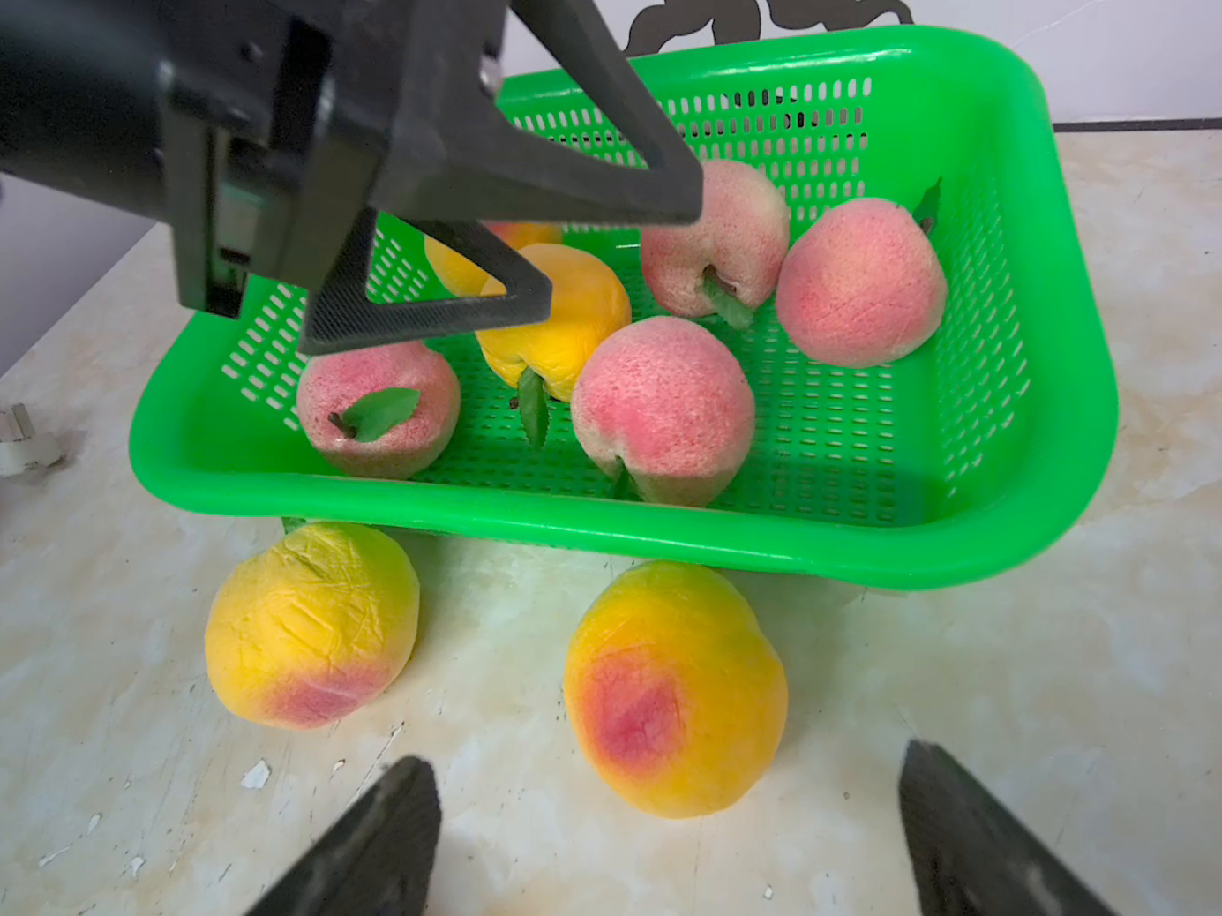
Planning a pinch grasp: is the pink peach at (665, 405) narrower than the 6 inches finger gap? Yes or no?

Yes

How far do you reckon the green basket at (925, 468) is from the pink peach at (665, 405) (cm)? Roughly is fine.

13

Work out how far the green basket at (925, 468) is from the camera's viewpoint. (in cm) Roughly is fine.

27

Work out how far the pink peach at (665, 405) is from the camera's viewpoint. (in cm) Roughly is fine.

23

